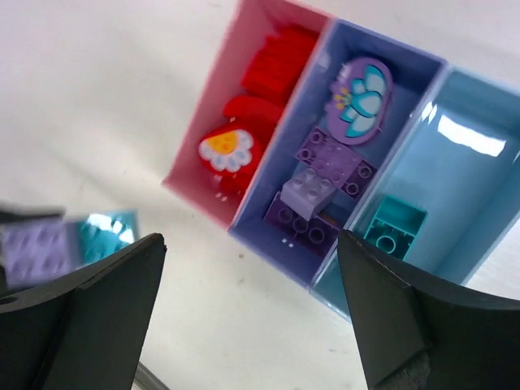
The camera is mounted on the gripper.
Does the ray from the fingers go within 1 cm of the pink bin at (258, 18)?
no
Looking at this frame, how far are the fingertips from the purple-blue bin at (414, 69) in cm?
about 16.3 cm
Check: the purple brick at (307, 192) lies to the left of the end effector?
no
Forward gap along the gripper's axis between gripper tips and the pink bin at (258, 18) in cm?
about 19.0 cm
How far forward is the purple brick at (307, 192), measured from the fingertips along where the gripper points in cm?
about 8.3 cm
